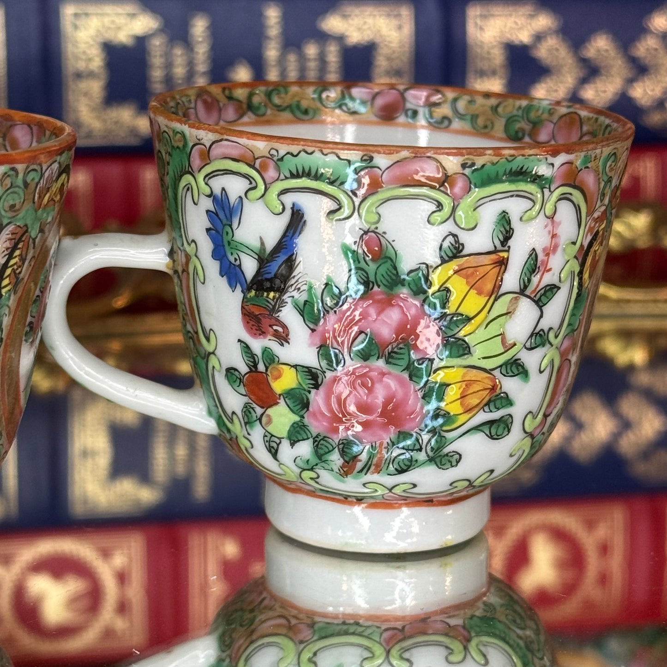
Could you tell me the width of the antique porcelain teacup at (369, 291)? The physical width of the antique porcelain teacup at (369, 291) comes out to 3.5 in.
What gripper opening do I need for the teacup handle? The estimated width of the teacup handle is 0.9 in.
How long is the cup foot ring at (374, 522) in reality? The actual length of the cup foot ring at (374, 522) is close to 1.4 in.
How much does the cup rim at (415, 150) measure along its longest side? Based on the photo, the length of the cup rim at (415, 150) is estimated at 2.9 in.
